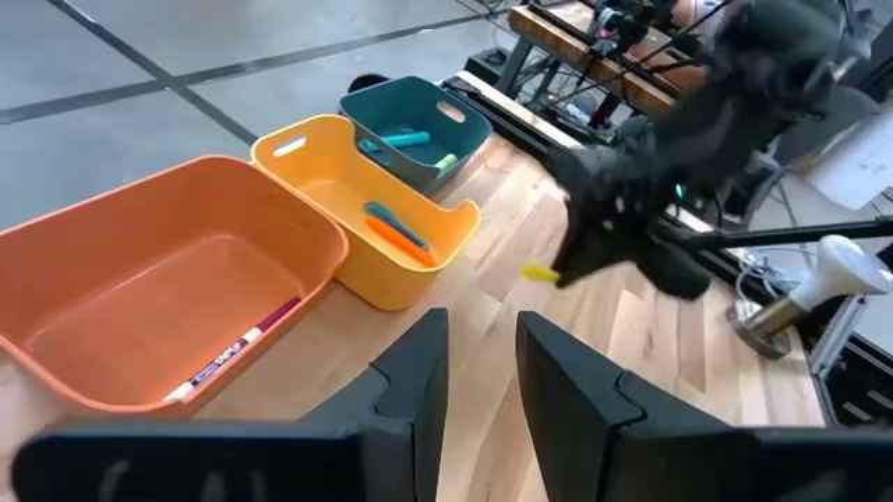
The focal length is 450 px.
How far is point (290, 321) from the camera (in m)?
0.353
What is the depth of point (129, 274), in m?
0.343
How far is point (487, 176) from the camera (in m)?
0.693
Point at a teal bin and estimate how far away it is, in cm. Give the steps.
Location: (405, 105)
Edges: (361, 90), (464, 164)
Size in pixels = √((464 − 361)² + (164 − 90)²) = 127 px
True size ≈ 17.8 cm
Depth = focal length × true size ÷ size in pixels = 450 × 17.8 ÷ 127 = 63.1 cm
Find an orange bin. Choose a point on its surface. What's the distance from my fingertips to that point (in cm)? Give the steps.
Where the fingertips would meet: at (491, 334), depth ≈ 11.0 cm
Orange bin: at (309, 154), depth ≈ 48.2 cm
Forward = object depth − fingertip depth = 48.2 − 11.0 = 37.2 cm
Right of the fingertips ≈ -16.0 cm
Down from the fingertips ≈ -12.7 cm
Distance = √(forward² + right² + down²) = √(37.2² + (-16.0)² + (-12.7)²) = 42.4 cm
